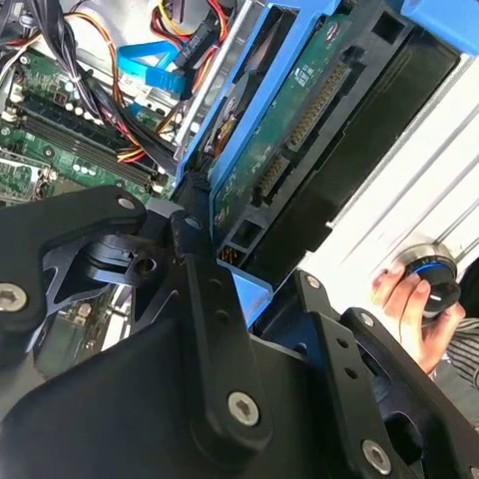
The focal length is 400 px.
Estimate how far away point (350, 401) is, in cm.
7.5
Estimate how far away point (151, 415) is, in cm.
6.2
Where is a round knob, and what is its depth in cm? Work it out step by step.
Position in the image: (427, 259)
Edges: (419, 246), (448, 307)
Size in the image = sqrt((448 - 419)**2 + (307 - 246)**2) = 68 px
True size ~ 7.3 cm
Depth = focal length * true size / size in the image = 400 * 7.3 / 68 = 42.9 cm
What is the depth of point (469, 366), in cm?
72.8
